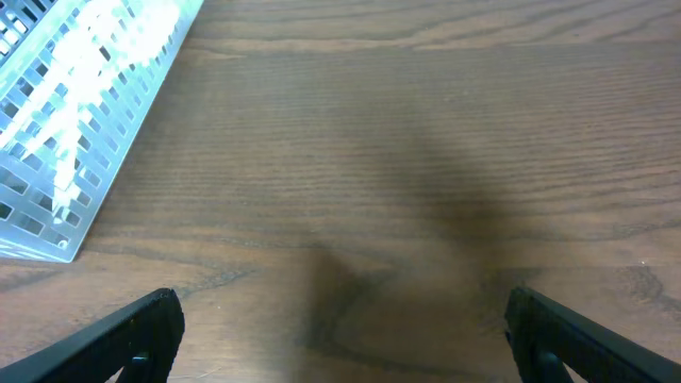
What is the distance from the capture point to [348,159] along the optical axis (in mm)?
227

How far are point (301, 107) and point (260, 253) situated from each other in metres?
0.112

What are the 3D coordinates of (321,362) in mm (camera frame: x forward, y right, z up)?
(168, -8, -84)

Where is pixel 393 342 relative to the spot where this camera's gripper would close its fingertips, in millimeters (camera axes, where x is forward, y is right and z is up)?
(76, 28, -40)

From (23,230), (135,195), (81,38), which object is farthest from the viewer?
(135,195)

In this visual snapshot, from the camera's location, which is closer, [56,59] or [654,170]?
[56,59]

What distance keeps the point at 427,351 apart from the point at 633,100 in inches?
8.88

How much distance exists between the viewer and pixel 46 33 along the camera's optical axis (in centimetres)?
17.2

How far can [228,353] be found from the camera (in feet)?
0.566

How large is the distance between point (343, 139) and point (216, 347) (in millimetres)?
145

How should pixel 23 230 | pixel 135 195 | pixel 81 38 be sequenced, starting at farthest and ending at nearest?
pixel 135 195 > pixel 81 38 > pixel 23 230

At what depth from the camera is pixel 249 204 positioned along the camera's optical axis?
215 millimetres

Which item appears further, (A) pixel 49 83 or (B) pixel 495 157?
(B) pixel 495 157

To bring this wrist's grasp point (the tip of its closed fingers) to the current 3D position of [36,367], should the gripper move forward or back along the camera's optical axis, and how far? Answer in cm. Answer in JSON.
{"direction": "back", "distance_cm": 3.9}

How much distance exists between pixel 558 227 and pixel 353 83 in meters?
0.166

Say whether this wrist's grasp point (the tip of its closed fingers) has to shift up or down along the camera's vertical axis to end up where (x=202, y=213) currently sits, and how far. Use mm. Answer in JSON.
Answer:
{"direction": "up", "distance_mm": 20}

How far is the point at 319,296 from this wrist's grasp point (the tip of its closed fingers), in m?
0.092

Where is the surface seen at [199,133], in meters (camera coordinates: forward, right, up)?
(0.246, -0.098, 0.040)

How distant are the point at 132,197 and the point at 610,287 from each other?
11.09 inches

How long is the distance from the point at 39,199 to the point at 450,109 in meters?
0.251

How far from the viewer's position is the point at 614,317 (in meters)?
0.169

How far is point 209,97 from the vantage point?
26.4cm

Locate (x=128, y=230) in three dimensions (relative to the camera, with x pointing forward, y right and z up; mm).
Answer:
(211, -129, -25)

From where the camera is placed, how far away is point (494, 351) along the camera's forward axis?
6.52 inches

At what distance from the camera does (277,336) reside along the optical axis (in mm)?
175

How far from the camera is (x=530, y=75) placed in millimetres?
255

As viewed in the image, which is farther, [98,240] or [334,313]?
[98,240]
